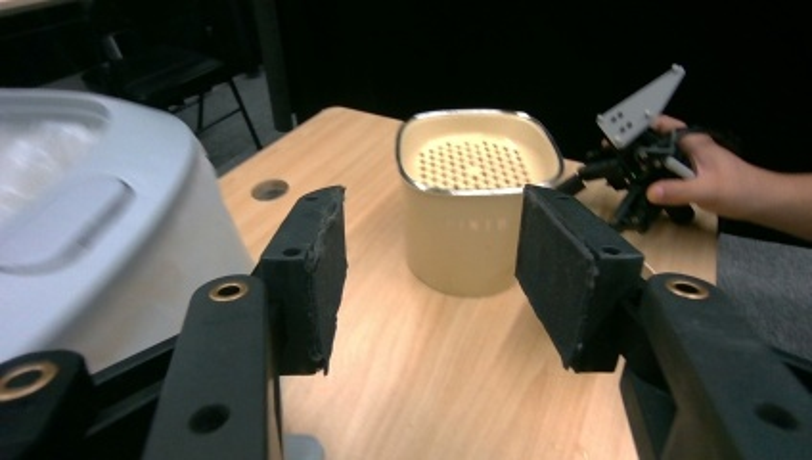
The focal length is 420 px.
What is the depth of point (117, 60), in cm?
169.1
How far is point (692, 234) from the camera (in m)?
0.468
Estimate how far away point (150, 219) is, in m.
0.120
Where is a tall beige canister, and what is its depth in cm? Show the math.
Position in the image: (477, 152)
Opposite edges: (479, 110), (479, 296)
Size in pixels = 296 - 110 = 186 px
True size ≈ 18.9 cm
Distance = focal length * true size / size in pixels = 420 * 18.9 / 186 = 42.7 cm
